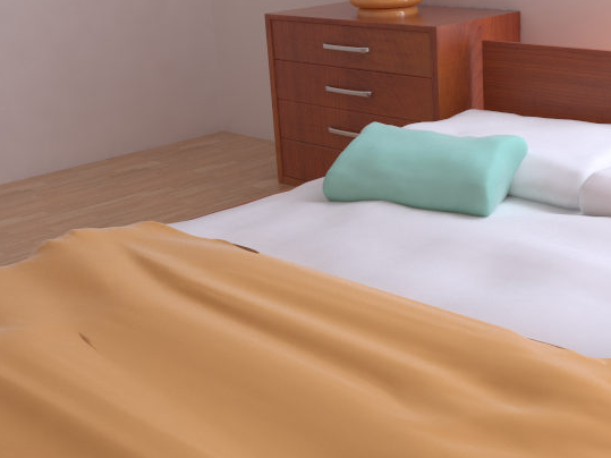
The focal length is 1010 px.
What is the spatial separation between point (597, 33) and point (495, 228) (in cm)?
119

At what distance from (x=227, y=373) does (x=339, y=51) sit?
1.96m

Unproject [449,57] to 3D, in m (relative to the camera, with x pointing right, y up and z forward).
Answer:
(0.44, 0.52, 3.01)

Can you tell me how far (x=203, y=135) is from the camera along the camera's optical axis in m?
4.56

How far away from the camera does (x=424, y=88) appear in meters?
3.06

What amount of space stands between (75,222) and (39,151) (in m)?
0.74

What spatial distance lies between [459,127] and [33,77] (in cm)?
199

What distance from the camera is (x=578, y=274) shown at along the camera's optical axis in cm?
182

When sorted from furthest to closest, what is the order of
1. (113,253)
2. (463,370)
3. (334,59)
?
(334,59)
(113,253)
(463,370)

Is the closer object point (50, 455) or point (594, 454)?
point (594, 454)

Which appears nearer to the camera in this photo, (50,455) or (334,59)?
(50,455)

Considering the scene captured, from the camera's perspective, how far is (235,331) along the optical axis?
5.44 feet

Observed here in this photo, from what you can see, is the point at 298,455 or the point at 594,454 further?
the point at 298,455

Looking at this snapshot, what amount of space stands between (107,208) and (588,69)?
5.70 feet

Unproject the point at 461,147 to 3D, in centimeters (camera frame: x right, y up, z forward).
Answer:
(37, 19, 232)

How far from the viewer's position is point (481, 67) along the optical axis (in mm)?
3116

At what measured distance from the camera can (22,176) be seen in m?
4.04

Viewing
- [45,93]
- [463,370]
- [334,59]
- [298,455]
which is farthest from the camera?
[45,93]

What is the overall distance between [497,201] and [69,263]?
36.4 inches

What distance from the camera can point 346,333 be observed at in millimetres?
1606

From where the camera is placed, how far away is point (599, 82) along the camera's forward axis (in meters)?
2.75

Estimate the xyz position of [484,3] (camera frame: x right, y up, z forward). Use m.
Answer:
(0.60, 0.75, 3.30)

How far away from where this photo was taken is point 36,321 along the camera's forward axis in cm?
180
